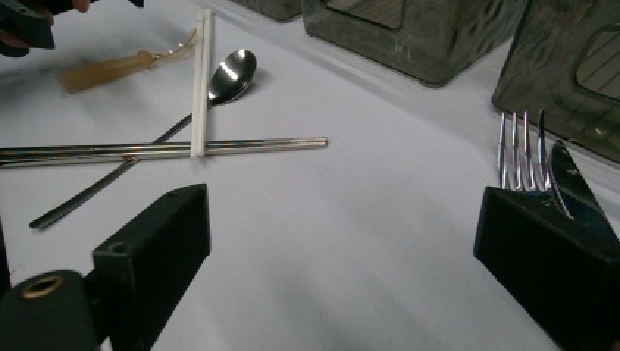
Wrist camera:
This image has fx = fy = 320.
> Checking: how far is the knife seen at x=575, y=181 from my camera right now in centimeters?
around 15.2 cm
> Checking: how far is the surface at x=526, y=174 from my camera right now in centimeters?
around 16.2 cm
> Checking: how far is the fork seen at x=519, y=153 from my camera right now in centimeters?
around 17.2 cm
